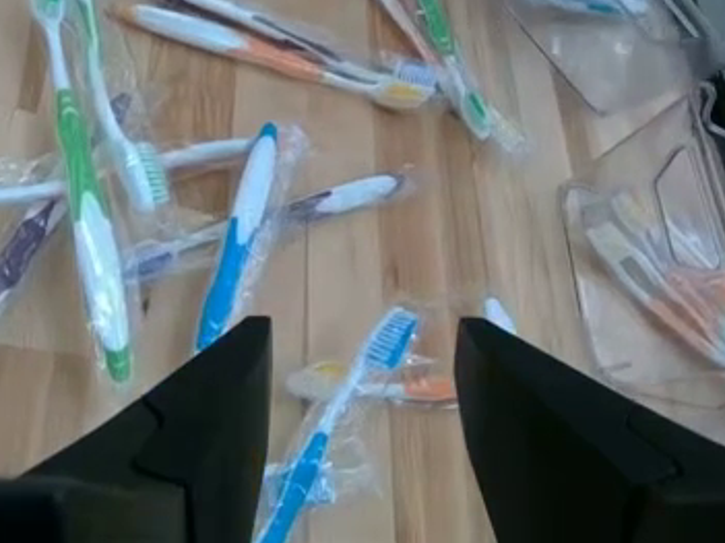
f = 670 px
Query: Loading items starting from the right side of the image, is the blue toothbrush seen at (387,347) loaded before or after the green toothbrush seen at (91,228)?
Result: Before.
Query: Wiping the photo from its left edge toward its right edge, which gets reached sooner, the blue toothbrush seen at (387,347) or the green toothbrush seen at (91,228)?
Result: The green toothbrush.
